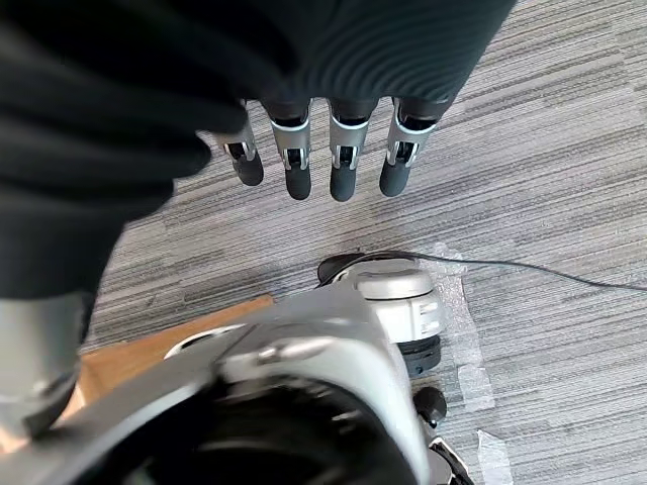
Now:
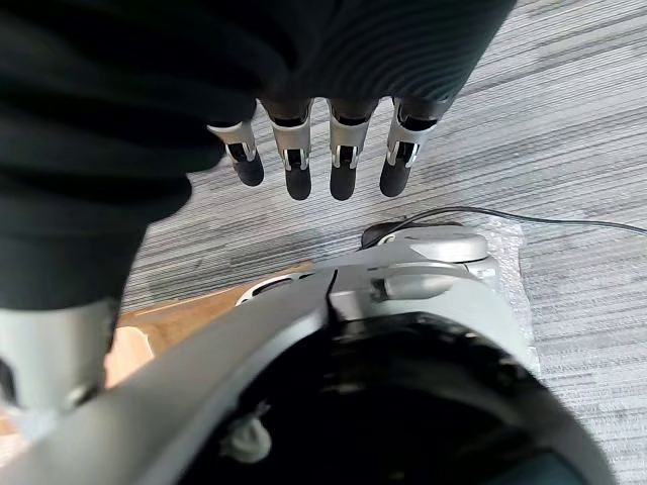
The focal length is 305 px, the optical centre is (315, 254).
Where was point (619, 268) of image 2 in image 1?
[549, 290]
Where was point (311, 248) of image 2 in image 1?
[269, 281]
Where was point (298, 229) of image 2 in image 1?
[255, 264]
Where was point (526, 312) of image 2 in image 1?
[473, 335]
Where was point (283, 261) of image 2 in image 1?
[240, 295]
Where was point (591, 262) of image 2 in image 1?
[525, 285]
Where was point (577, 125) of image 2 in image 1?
[501, 165]
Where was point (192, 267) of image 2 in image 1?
[143, 306]
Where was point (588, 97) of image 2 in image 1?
[509, 141]
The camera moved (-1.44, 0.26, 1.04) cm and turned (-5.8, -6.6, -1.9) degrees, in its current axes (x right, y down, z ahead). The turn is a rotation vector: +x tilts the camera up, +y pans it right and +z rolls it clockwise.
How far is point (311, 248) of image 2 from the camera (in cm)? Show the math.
Match in image 1: (269, 281)
Lens distortion: small
Corrected for the turn = (269, 281) rotated by (5.8, 6.6, 1.9) degrees = (304, 249)
Parallax in x = 304 - 311 = -7 px, too small to triangulate
Depth ~ 62.6 cm
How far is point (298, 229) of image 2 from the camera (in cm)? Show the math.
Match in image 1: (255, 264)
Lens distortion: small
Corrected for the turn = (255, 264) rotated by (5.8, 6.6, 1.9) degrees = (291, 232)
Parallax in x = 291 - 298 = -7 px, too small to triangulate
Depth ~ 62.7 cm
